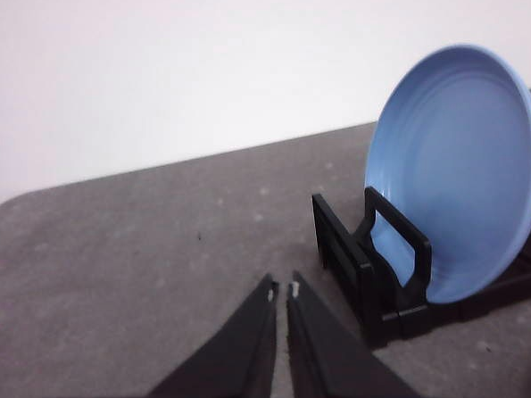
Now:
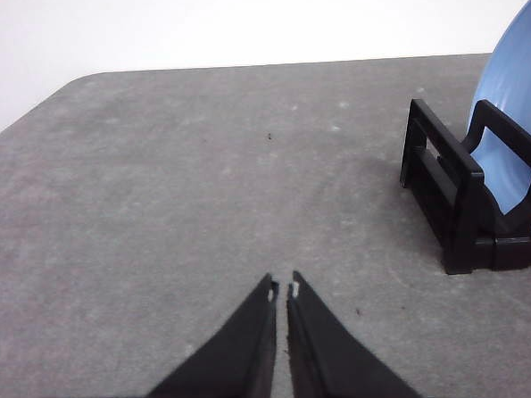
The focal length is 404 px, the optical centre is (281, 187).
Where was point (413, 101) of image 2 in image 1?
[313, 197]
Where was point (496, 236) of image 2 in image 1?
[399, 310]
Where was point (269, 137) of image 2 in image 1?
[198, 238]
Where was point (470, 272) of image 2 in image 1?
[386, 346]
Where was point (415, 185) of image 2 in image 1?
[332, 266]
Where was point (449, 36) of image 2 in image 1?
[347, 110]
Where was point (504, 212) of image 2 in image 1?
[402, 285]
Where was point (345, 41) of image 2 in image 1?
[259, 128]
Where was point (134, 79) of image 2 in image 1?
[60, 196]
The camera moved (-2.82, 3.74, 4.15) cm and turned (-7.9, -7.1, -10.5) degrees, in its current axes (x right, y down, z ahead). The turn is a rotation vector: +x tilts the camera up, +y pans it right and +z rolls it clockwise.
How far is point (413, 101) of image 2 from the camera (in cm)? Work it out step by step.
Same point in image 1: (313, 197)
Lens distortion: small
With the camera's turn undone = (313, 197) rotated by (7.9, 7.1, 10.5) degrees = (367, 152)
Shift in y = 152 - 101 = 51 px
Pixels from centre = 152 - 187 = -35 px
Depth = (focal length · move down - pixels from centre · move ahead) / shift = (404 · 3.74 - (-35) · 4.15) / 51 = (1510.96 - (-145.25)) / 51 = 1656.21 / 51 = 32.5 cm
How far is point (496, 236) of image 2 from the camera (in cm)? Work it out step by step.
Same point in image 1: (399, 310)
Lens distortion: small
With the camera's turn undone = (399, 310) rotated by (7.9, 7.1, 10.5) degrees = (430, 279)
Shift in x = 430 - 496 = -66 px
Pixels from centre = 430 - 281 = 149 px
Depth = (focal length · move right - pixels from centre · move ahead) / shift = (404 · (-2.82) - 149 · 4.15) / (-66) = (-1139.28 - 618.35) / (-66) = -1757.63 / (-66) = 26.6 cm
